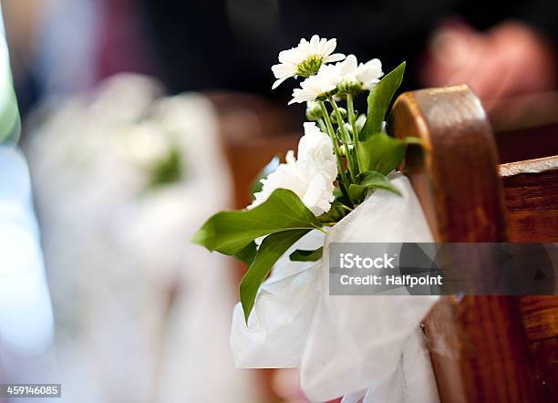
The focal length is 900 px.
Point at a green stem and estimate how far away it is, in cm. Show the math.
Position in the image: (336, 151)
Edge pixels: (322, 101), (353, 204)
Apparent size = √((353 − 322)² + (204 − 101)²) = 108 px
Physical size ≈ 8.7 cm
Distance from the camera = focal length × physical size / apparent size = 900 × 8.7 / 108 = 72.5 cm
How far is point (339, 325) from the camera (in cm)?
66.6
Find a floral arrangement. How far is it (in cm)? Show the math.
Position in the image: (315, 166)
Edge pixels: (244, 316), (376, 59)
Apparent size = √((376 − 244)² + (316 − 59)²) = 289 px
Physical size ≈ 22.7 cm
Distance from the camera = focal length × physical size / apparent size = 900 × 22.7 / 289 = 70.7 cm
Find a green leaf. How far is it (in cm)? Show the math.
Position in the image: (255, 222)
Edge pixels: (191, 241), (307, 208)
Apparent size = √((307 − 191)² + (241 − 208)²) = 121 px
Physical size ≈ 9.1 cm
Distance from the camera = focal length × physical size / apparent size = 900 × 9.1 / 121 = 67.7 cm
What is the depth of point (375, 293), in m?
0.662
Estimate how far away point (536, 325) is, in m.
0.699
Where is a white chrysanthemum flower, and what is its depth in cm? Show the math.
Position in the image: (305, 172)
Edge pixels: (251, 208), (330, 139)
Apparent size = √((330 − 251)² + (208 − 139)²) = 105 px
Physical size ≈ 8.2 cm
Distance from the camera = focal length × physical size / apparent size = 900 × 8.2 / 105 = 70.3 cm
